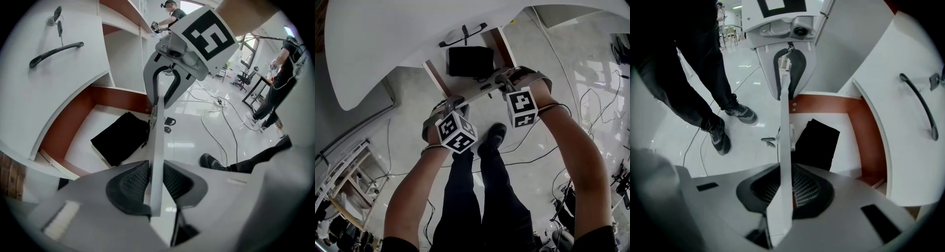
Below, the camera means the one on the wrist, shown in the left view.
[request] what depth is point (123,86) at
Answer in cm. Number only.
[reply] 70.5
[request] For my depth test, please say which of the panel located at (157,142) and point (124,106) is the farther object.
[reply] point (124,106)
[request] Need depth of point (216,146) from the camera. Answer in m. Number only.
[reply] 0.484
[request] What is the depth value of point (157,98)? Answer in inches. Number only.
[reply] 6.4
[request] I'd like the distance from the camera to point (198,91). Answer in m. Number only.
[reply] 1.025
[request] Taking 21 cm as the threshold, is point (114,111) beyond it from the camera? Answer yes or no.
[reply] yes
